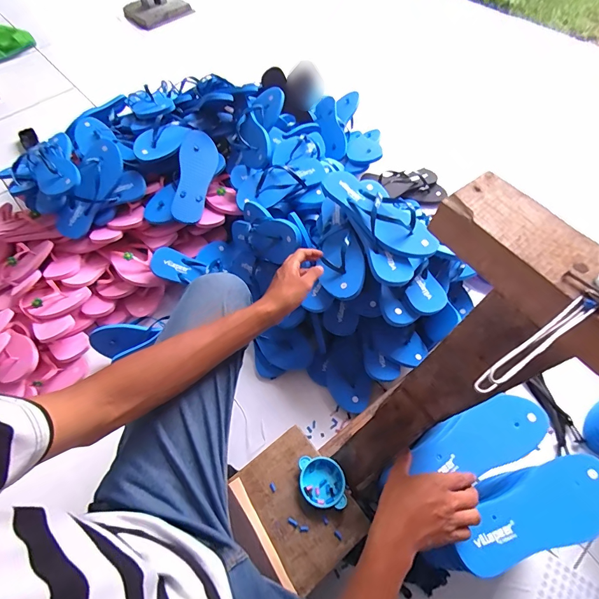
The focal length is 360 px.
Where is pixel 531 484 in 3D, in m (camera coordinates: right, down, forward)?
(0.327, 0.260, 0.531)

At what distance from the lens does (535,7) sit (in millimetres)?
2044

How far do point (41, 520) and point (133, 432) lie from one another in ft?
0.724

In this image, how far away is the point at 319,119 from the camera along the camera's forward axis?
1.103 metres

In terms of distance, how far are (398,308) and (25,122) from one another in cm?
134.1

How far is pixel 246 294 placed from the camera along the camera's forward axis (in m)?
0.572

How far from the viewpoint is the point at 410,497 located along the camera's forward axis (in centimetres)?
45.1

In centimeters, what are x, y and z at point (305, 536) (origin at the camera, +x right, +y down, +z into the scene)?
(0.9, 36.3, 56.4)

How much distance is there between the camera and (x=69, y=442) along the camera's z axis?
364 mm

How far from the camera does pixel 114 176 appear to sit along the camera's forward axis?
77.6 cm

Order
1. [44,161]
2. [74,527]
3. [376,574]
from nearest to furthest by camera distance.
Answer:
[74,527] < [376,574] < [44,161]

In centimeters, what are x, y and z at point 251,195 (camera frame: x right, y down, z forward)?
(-11.5, -24.7, 84.4)

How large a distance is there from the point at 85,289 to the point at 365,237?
0.593m

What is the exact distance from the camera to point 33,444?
0.291 meters

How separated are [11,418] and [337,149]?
102.5 centimetres

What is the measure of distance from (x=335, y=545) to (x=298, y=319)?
38.4 cm

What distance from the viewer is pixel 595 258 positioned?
0.255 meters

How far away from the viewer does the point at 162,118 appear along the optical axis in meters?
0.816

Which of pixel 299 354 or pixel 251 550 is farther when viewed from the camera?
pixel 299 354

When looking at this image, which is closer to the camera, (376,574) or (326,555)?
(376,574)

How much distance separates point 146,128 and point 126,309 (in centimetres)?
42.2

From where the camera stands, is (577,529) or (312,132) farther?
(312,132)

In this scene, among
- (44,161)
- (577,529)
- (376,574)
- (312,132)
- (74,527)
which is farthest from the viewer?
(312,132)
